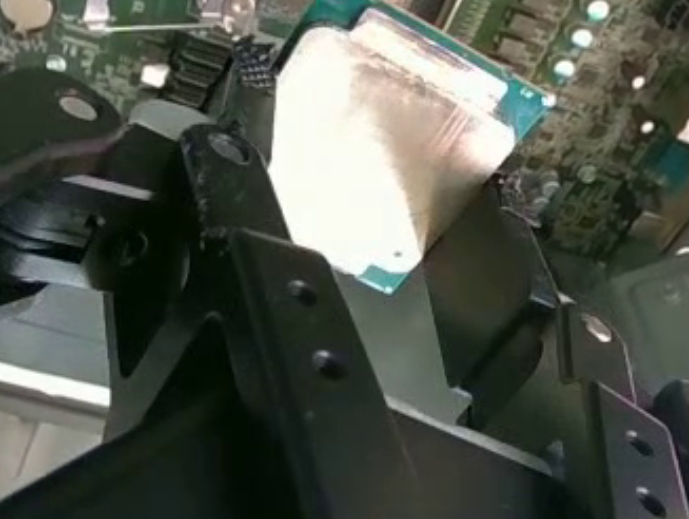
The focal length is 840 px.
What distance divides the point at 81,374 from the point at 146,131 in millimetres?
139

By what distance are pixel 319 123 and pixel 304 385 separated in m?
0.07

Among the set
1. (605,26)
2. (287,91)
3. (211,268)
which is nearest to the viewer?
(211,268)

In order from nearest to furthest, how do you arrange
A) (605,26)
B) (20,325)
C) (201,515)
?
1. (201,515)
2. (20,325)
3. (605,26)

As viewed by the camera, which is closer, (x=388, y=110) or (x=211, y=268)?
(x=211, y=268)

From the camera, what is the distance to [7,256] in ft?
0.33

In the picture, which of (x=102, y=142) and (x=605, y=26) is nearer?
(x=102, y=142)

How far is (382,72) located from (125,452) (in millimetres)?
85

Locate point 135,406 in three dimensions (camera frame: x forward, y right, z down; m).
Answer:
(0.101, -0.025, 0.017)

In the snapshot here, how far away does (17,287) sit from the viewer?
104 millimetres

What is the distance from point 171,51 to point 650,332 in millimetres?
208

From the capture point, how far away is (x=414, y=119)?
140mm

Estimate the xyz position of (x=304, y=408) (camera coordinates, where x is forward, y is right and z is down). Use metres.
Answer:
(0.072, -0.003, 0.013)

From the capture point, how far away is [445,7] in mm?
313

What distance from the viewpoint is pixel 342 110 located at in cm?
13.8

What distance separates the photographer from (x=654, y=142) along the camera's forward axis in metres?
0.35

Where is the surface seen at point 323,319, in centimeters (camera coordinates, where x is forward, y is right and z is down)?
(8.4, -0.2, 0.6)

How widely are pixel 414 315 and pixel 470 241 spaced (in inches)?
7.30

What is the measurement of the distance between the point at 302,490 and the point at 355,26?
0.307 ft

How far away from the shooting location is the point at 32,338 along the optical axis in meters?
0.24

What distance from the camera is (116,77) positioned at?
33.3 cm

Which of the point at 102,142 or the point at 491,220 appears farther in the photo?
the point at 491,220

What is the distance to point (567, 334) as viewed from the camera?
11.8 centimetres
